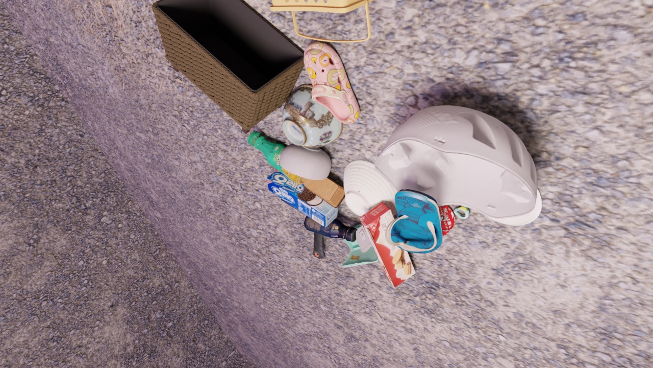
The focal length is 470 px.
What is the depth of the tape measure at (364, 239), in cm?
125.9
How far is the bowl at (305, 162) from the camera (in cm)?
120.2
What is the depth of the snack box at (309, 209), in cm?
133.5
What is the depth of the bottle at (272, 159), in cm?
133.5
